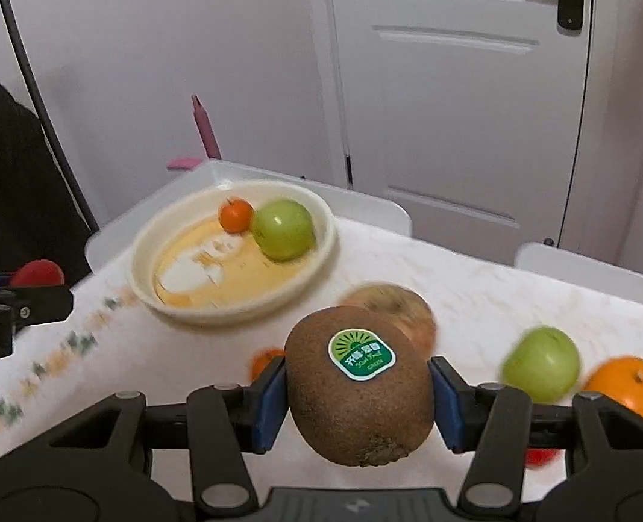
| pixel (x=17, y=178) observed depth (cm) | 60.0 |
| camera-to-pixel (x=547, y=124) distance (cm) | 105.5 |
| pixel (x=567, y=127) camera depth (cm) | 102.4 |
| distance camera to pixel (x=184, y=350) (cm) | 35.1 |
